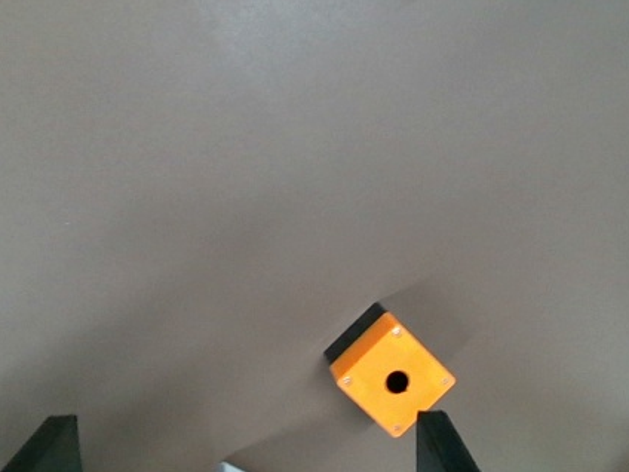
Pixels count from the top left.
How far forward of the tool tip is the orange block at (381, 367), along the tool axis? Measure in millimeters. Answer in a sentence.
Counting only the direction the gripper points, the orange block at (381, 367) is ahead of the jaw tips by 306 millimeters.

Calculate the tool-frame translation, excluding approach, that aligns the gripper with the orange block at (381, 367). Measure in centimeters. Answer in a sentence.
To center the orange block at (381, 367) on the tool axis, the gripper moves 9.5 centimeters right and 10.4 centimeters down.

